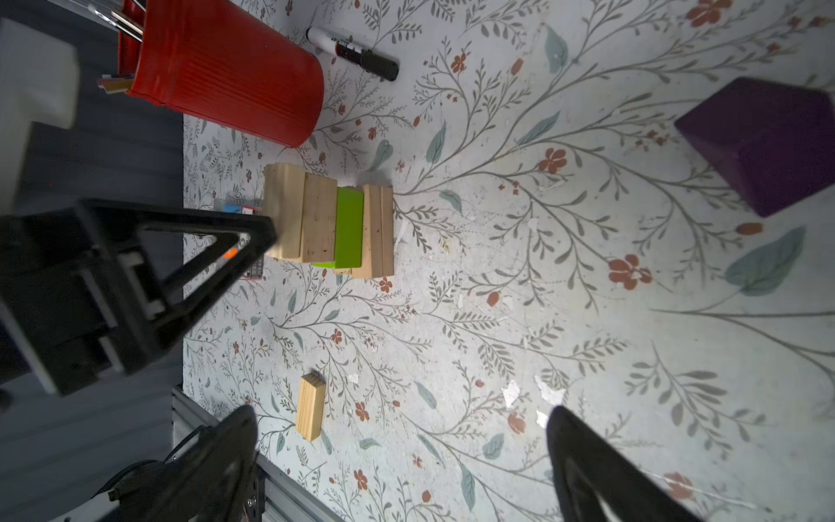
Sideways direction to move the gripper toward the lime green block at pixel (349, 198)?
Left.
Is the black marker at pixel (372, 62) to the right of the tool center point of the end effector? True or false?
False.
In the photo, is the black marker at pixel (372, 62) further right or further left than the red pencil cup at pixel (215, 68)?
Right.
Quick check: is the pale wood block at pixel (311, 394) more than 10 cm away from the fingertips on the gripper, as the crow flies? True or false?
True.
